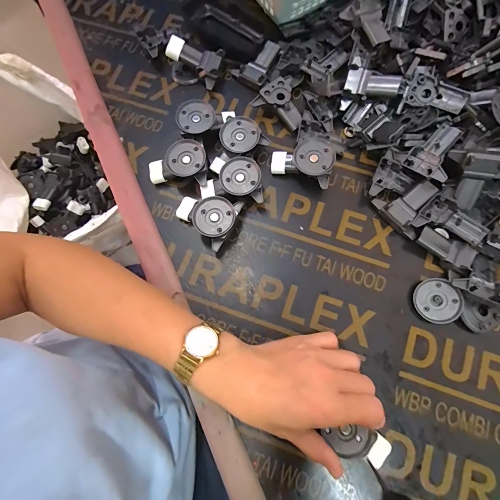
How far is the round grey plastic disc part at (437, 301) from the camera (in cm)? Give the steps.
Endpoints: (412, 300), (463, 300)
Real span: about 5.2 cm
Span in pixels = 463 - 412 = 51 px
Focal length: about 290 px
Depth = focal length * real span / span in pixels = 290 * 5.2 / 51 = 29.6 cm
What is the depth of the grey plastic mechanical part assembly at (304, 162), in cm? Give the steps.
Endpoints: (272, 153), (331, 170)
Real span: about 6.8 cm
Span in pixels = sqrt((331 - 272)^2 + (170 - 153)^2) = 61 px
Depth = focal length * real span / span in pixels = 290 * 6.8 / 61 = 32.3 cm
